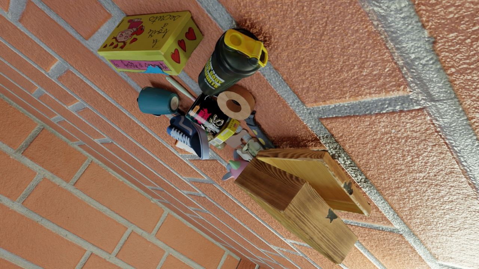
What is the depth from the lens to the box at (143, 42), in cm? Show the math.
Edge pixels: (98, 50), (201, 40)
Actual size across the line of sight ≈ 23.0 cm
Apparent size = √((201 - 98)² + (50 - 40)²) = 103 px
Focal length ≈ 340 px
Depth = focal length · actual size / apparent size = 340 · 23.0 / 103 = 75.9 cm
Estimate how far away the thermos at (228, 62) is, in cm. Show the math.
Edge pixels: (197, 80), (263, 42)
Actual size across the line of sight ≈ 15.8 cm
Apparent size = √((263 - 197)² + (80 - 42)²) = 76 px
Depth = focal length · actual size / apparent size = 340 · 15.8 / 76 = 70.7 cm
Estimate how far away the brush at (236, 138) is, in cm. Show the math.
Edge pixels: (229, 145), (247, 131)
Actual size across the line of sight ≈ 7.4 cm
Apparent size = √((247 - 229)² + (145 - 131)²) = 23 px
Depth = focal length · actual size / apparent size = 340 · 7.4 / 23 = 109.4 cm
